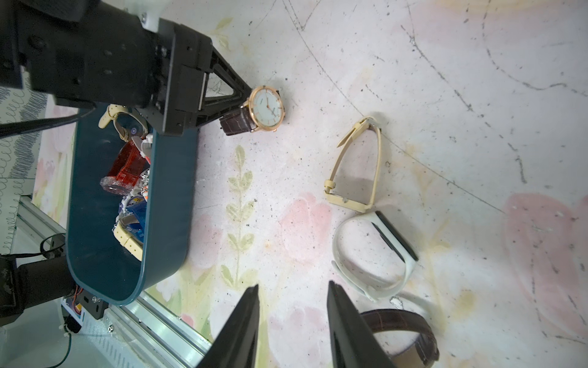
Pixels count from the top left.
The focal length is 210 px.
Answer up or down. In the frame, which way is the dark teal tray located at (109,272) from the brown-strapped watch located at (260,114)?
down
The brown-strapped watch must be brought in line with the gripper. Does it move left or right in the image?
right
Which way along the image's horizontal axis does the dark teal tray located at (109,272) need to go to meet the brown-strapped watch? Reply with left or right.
right
